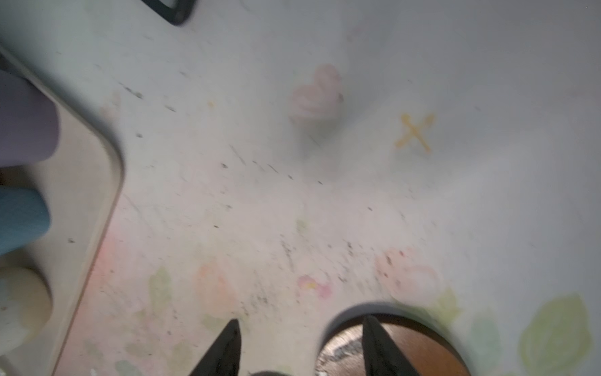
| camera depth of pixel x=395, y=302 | 15.6 cm |
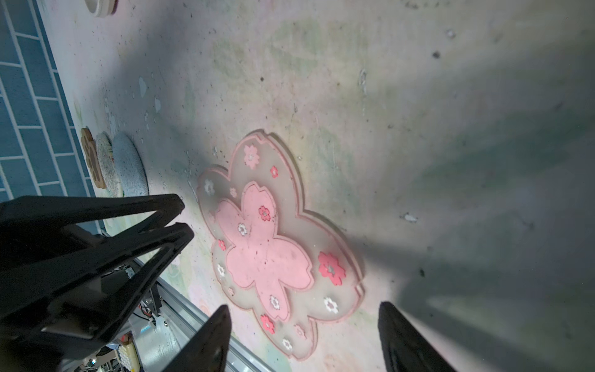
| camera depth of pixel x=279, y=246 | 14.0 cm |
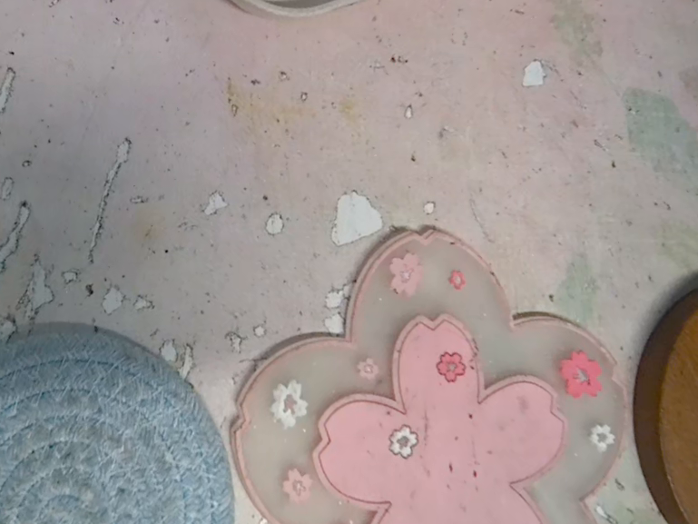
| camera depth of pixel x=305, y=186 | 23.1 cm |
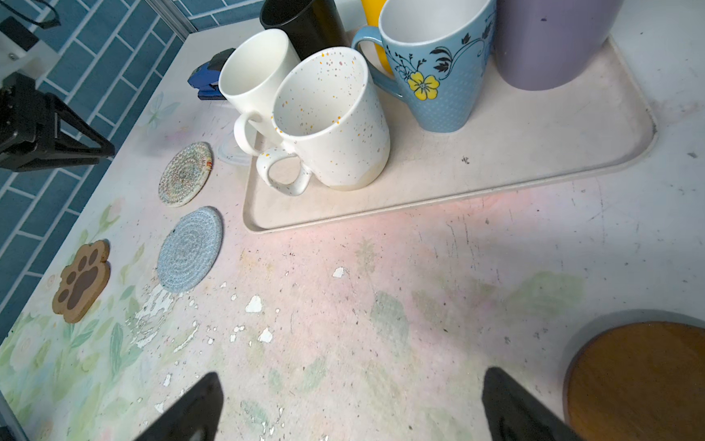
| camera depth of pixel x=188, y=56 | 59.2 cm |
